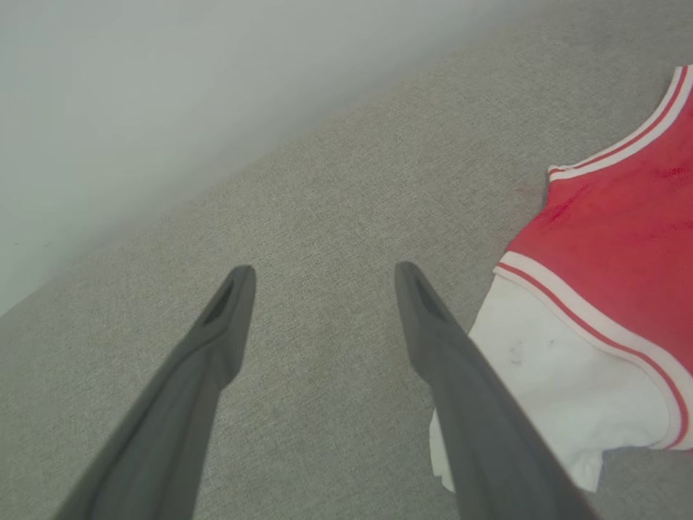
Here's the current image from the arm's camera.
From the camera, how far is the spot at (333, 51) in centimetres? Say it as you would aloud. forty-eight centimetres
From the camera, how far is the crumpled sleeve near (559, 376) in centimetres? Say it as you would aloud. twenty centimetres
From the camera, how far is the spot at (330, 362) in centimetres? Say it as you would aloud. twenty-four centimetres
From the camera, how far is the spot at (138, 120) in centimetres? Say it as you would aloud. forty-four centimetres
From the camera, how far is the spot at (40, 445) in centimetres? Say it as you would aloud. twenty-six centimetres
From the camera, how far is the spot at (501, 35) in centimetres? Say it as you would aloud. thirty-six centimetres
Please report the distance between the lens and the spot at (546, 96). Answer in centimetres. Say it as you would aloud. thirty centimetres
Looking at this photo, what's the depth of the spot at (4, 146) in centimetres? Say it as you would aloud. thirty-nine centimetres
